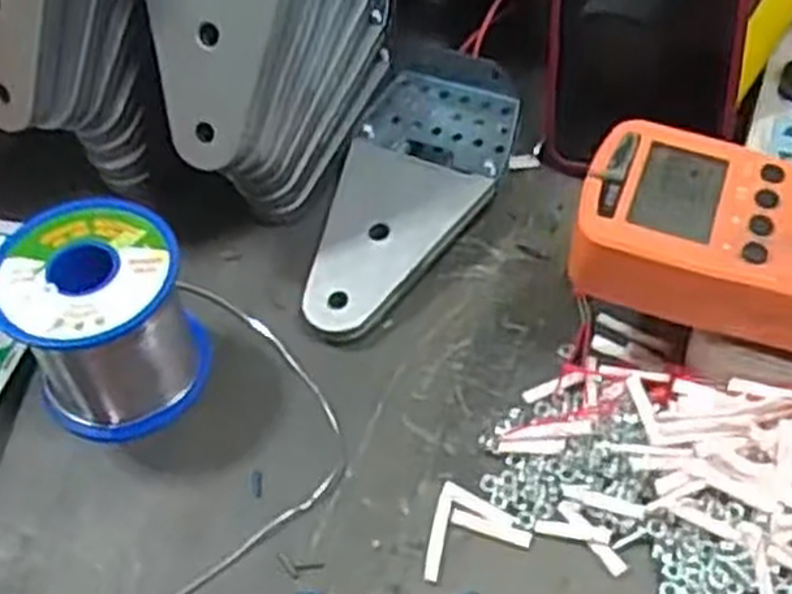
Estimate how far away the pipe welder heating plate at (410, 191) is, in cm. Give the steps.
Endpoints: (477, 58), (334, 342)
Real size: about 13.7 cm
Apparent size = sqrt((477 - 334)^2 + (342 - 58)^2) = 318 px
Focal length: about 960 px
Depth = focal length * real size / apparent size = 960 * 13.7 / 318 = 41.4 cm
